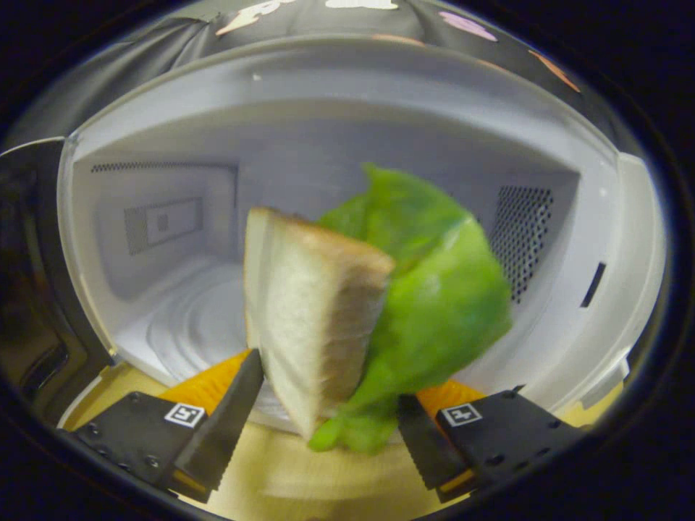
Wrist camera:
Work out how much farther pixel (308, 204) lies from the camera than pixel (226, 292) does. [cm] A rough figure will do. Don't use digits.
Seventeen centimetres
